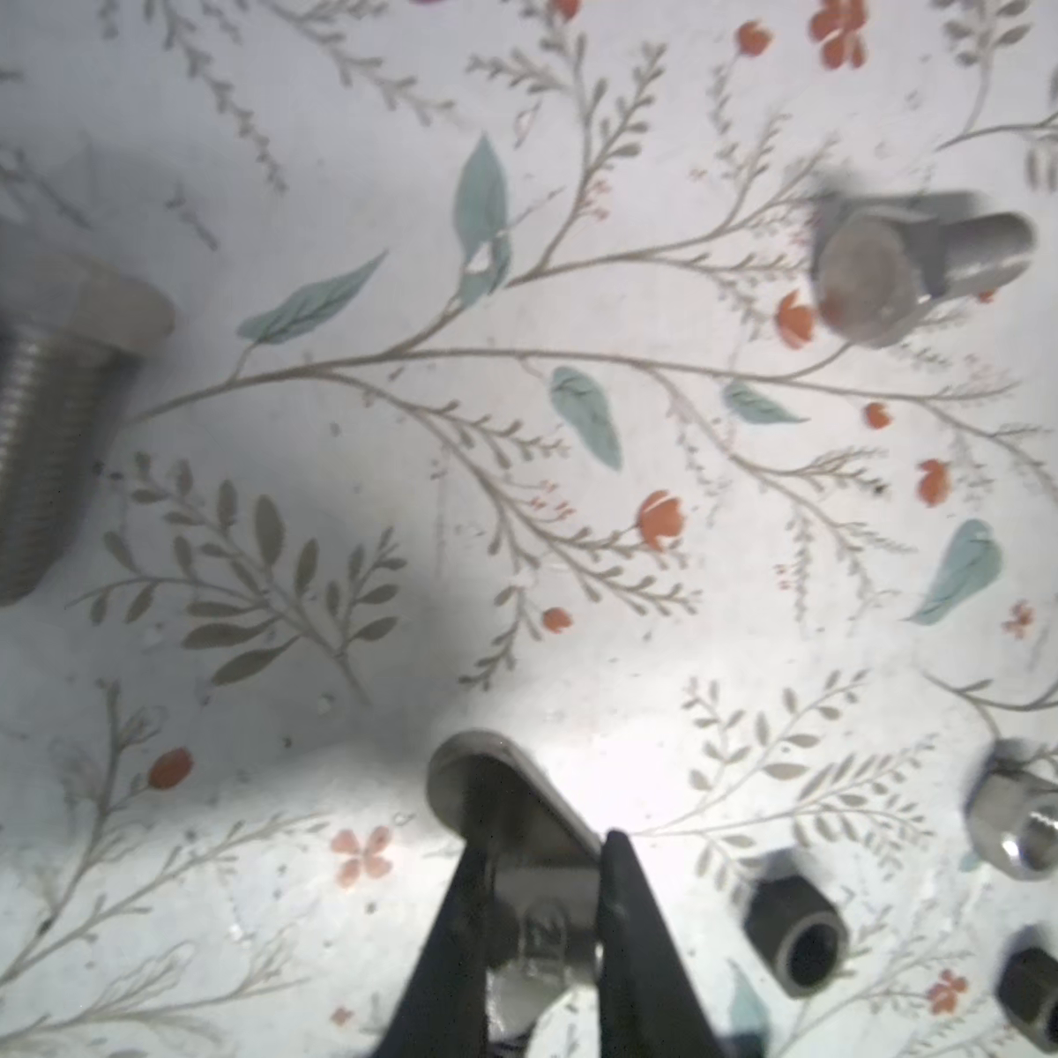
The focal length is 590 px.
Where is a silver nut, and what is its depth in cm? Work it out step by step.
Position in the image: (1022, 824)
Edge pixels: (996, 867), (1045, 780)
Size in pixels = √((1045 - 996)² + (867 - 780)²) = 100 px
Physical size ≈ 2.5 cm
Distance = focal length × physical size / size in pixels = 590 × 2.5 / 100 = 14.8 cm
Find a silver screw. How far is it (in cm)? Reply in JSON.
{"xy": [70, 314], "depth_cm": 7.7}
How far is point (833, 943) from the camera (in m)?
0.142
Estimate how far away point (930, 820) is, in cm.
16.2
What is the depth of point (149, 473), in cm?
10.1
